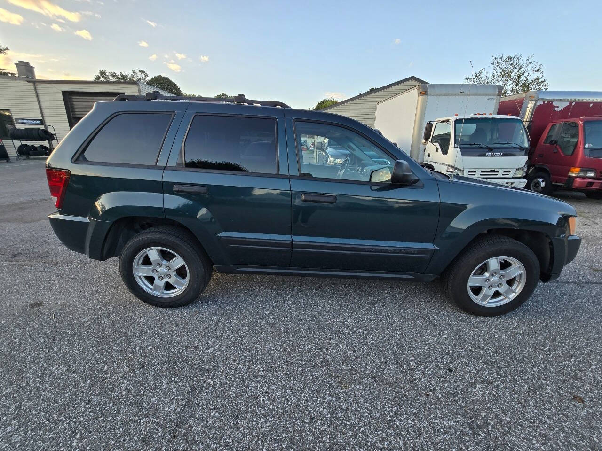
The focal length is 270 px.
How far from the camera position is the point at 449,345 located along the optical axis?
223 cm

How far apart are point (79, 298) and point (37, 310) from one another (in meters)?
0.31

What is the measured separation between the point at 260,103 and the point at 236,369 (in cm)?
239

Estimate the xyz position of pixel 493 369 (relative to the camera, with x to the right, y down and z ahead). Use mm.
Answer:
(1432, 1075, 1993)

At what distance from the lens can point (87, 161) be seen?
241 cm

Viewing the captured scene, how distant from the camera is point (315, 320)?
8.21 feet

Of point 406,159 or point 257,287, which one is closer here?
point 406,159

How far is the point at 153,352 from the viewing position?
2.08 metres

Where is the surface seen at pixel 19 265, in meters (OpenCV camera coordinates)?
(-3.54, 0.51, 3.38)

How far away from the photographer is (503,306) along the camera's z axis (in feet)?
8.44

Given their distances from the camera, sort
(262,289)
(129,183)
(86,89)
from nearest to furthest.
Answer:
(129,183) < (262,289) < (86,89)

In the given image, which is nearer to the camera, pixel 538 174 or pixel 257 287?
pixel 257 287

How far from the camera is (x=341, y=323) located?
8.05ft

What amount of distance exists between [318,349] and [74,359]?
1.83 metres

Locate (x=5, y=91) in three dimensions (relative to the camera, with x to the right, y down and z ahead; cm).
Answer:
(-1782, -811, 1619)

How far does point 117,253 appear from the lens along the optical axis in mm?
2654

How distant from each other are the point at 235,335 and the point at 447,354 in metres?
1.73

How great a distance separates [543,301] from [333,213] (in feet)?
8.24

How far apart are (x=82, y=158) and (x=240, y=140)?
1.43 m

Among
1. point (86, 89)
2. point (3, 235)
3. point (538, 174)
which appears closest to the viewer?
point (3, 235)

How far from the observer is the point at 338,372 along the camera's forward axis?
1.94 metres

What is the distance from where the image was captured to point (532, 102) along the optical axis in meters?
7.93
